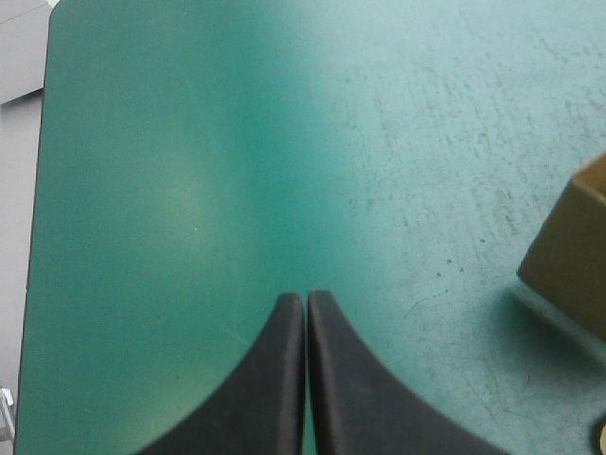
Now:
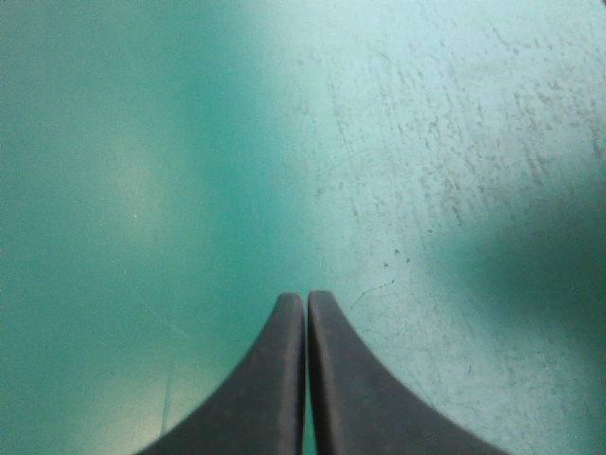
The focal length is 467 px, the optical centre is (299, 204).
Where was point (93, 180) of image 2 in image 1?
[156, 197]
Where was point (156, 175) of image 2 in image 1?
[214, 191]
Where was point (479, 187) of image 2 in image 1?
[532, 195]
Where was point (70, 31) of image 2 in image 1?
[133, 61]
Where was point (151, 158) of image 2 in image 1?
[208, 175]
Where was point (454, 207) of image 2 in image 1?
[507, 216]
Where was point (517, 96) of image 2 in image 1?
[568, 104]
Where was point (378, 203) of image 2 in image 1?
[428, 213]
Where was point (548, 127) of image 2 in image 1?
[602, 134]
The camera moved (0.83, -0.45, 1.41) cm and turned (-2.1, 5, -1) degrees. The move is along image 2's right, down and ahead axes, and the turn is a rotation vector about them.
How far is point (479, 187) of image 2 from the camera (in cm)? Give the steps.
In image 1: (532, 195)
Lens distortion: small
With the camera's turn undone = (532, 195) rotated by (2.1, -5, 1) degrees = (484, 182)
Disparity in x = 484 − 479 = 5 px, too small to triangulate
Estimated depth ≈ 36.2 cm
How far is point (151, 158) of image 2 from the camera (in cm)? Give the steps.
In image 1: (208, 175)
Lens distortion: small
With the camera's turn undone = (208, 175) rotated by (2.1, -5, 1) degrees = (165, 155)
Disparity in x = 165 − 151 = 14 px
Pixels from centre = 165 − 299 = -134 px
Depth = (focal length × move right − pixels from centre × move ahead) / disparity = (467 × 0.83 − (-134) × 1.41) / 14 = (387.61 − (-188.94)) / 14 = 576.55 / 14 = 41.2 cm
